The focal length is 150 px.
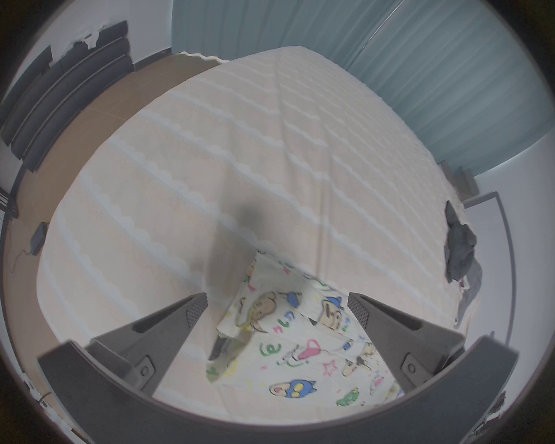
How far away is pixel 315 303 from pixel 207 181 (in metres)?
0.20

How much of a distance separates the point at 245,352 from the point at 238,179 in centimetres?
20.3

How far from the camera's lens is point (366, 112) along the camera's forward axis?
1.486 feet

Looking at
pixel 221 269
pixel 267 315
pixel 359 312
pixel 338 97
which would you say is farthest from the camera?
pixel 338 97

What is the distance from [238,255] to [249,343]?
0.317 feet

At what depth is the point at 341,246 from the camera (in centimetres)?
22.4

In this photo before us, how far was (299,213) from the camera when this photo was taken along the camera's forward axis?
0.705 ft

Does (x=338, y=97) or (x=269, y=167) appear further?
(x=338, y=97)

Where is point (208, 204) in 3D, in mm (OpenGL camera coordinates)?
(-86, 22, -178)

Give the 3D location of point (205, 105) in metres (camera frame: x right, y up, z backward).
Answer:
(-0.135, 0.221, -0.224)

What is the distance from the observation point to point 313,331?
132mm

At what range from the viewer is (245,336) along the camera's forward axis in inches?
5.19

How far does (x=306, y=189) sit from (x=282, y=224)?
7.4 cm

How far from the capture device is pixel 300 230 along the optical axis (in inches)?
8.20

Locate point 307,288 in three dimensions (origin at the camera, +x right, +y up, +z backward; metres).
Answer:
(0.033, -0.072, -0.152)

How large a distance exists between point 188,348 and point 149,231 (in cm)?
14.3

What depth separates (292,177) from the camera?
0.23 meters

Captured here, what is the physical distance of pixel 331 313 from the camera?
14.7 cm

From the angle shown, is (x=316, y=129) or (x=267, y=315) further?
(x=316, y=129)

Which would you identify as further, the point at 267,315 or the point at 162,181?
the point at 162,181

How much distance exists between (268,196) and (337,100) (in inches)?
18.16

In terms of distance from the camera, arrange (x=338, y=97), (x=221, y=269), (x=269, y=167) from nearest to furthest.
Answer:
(x=221, y=269)
(x=269, y=167)
(x=338, y=97)

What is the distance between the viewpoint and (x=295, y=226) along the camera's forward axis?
207 mm
